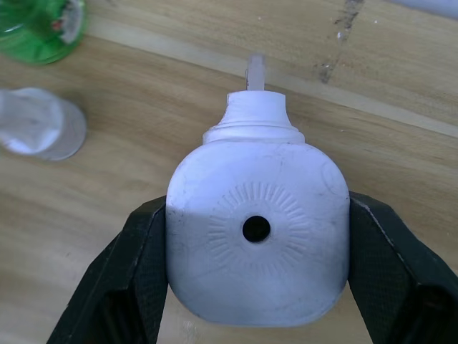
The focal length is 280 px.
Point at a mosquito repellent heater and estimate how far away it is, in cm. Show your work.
Location: (258, 236)
Edge pixels: (167, 190), (348, 190)
Apparent span = 348 - 167 = 181 px
Real span: about 5.5 cm
Depth = focal length * real span / apparent span = 280 * 5.5 / 181 = 8.5 cm
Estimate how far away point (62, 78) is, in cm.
13.2
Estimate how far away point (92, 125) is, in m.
0.133
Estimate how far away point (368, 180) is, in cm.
13.5
